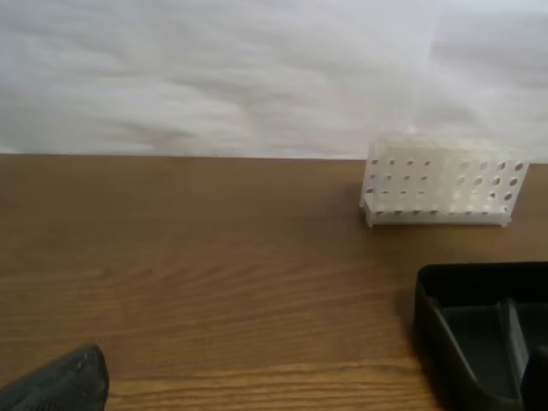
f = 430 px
**Question:** Where along the depth axis is the tray near <466, 372>, counting from the camera? A rough figure will do.
**Answer:** It's 262 millimeters away.

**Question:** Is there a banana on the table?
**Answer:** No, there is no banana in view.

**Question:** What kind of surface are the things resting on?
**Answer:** A brown wooden tabletop

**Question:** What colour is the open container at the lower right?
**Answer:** The container is black.

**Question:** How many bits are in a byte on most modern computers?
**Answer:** Eight bits

